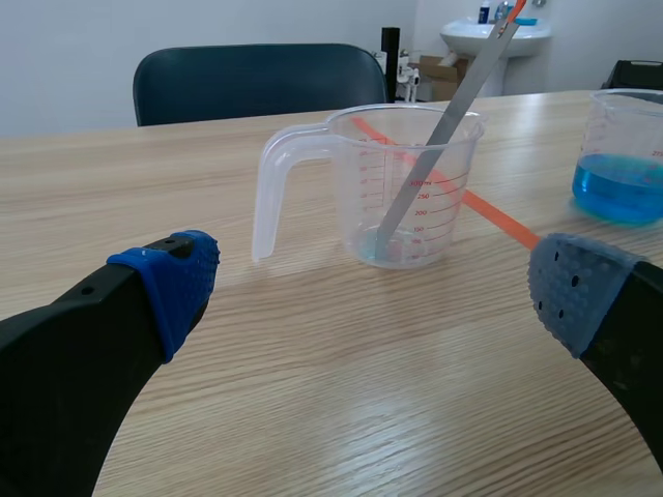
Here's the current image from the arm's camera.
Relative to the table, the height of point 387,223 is 40 millimeters.
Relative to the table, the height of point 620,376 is 82 millimeters.
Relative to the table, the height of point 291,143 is 78 millimeters.
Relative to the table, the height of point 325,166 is 0 millimeters.
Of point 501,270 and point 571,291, point 571,291 is higher.
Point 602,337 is 87 millimeters above the table.
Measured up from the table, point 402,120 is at 78 millimeters.
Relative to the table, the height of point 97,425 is 79 millimeters.
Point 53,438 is 87 millimeters above the table.
